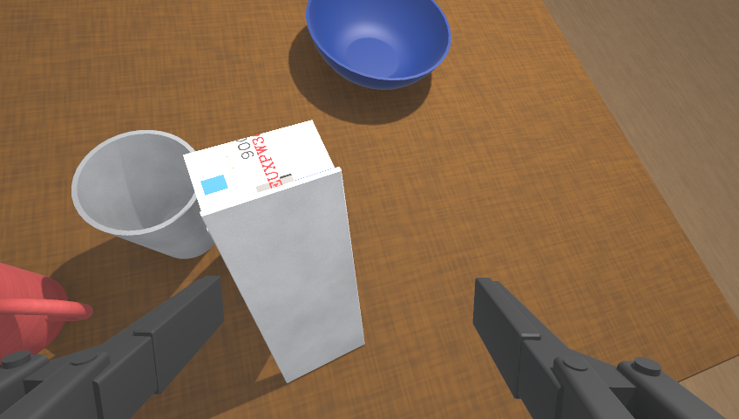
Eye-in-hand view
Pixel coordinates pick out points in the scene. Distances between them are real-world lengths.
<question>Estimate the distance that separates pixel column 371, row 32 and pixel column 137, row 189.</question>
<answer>33 cm</answer>
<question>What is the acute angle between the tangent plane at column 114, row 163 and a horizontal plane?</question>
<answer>83°</answer>
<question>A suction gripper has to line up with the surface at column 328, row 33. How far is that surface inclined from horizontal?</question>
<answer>46°</answer>
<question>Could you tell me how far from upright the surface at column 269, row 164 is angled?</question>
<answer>90°</answer>
